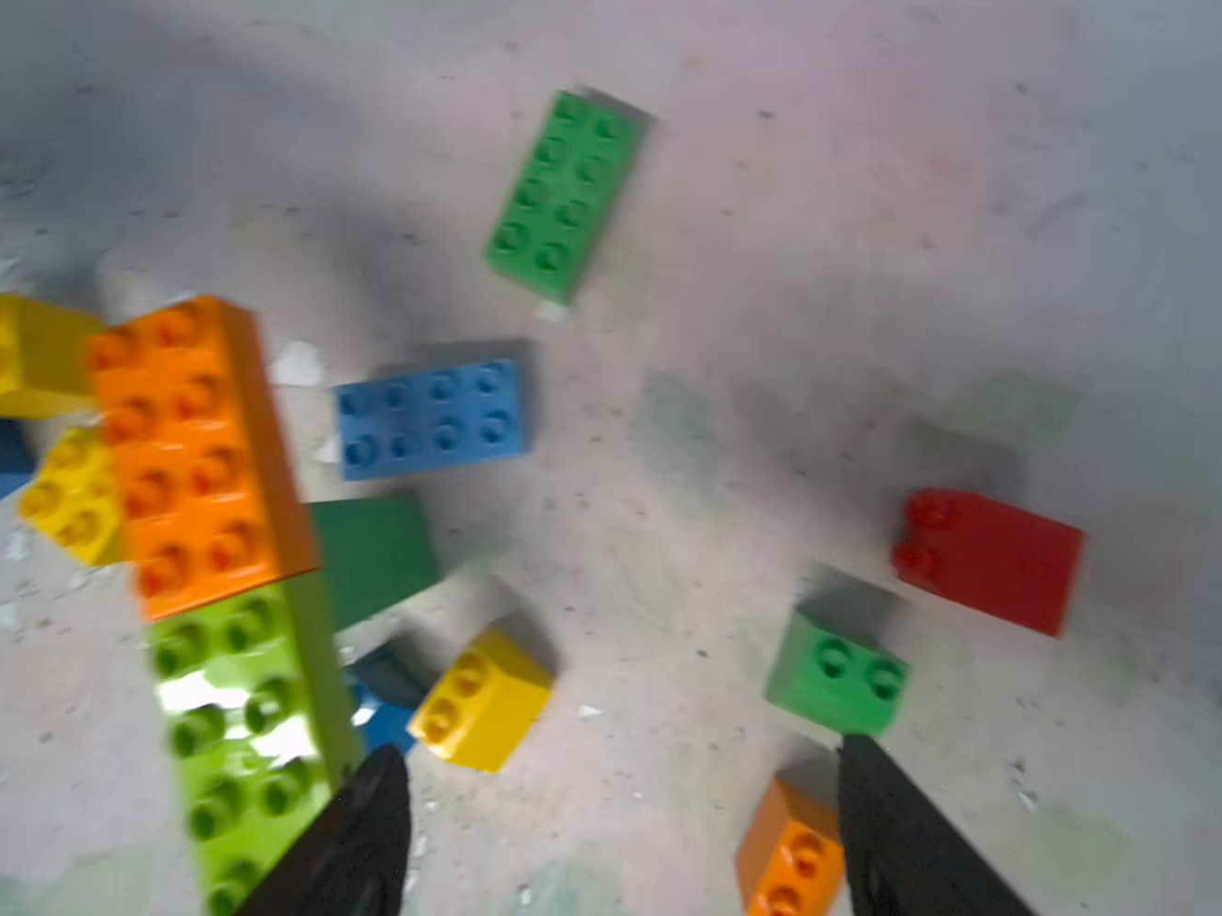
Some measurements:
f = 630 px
If a pointer landed on the orange brick near x=218, y=514 when it was meant for the yellow square brick near x=6, y=344, which direction would correct it, right or left?
[A] right
[B] left
Answer:
B
With two side-by-side cameras at this spot, which would have the bigger pixel offset between views: the orange brick near x=218, y=514 or the yellow square brick near x=6, y=344?
[A] the orange brick
[B] the yellow square brick
Answer:
A
If a horizontal line swept down the image from its top edge, which would it touch first, the yellow square brick near x=6, y=344 or the green brick near x=577, y=165?
[A] the green brick
[B] the yellow square brick
Answer:
A
Which of the orange brick near x=218, y=514 or the yellow square brick near x=6, y=344 would a wiper moving downward from the image's top border reach sooner?
[A] the yellow square brick
[B] the orange brick
Answer:
A
Using clock directions with 12 straight ahead, is the orange brick near x=218, y=514 nearer 3 o'clock or 9 o'clock for someone in front of the camera facing it?
[A] 9 o'clock
[B] 3 o'clock
Answer:
B
If a tool sweeps the yellow square brick near x=6, y=344 leftward in the camera image, does the yellow square brick near x=6, y=344 get closer to the green brick near x=577, y=165?
[A] no
[B] yes
Answer:
A
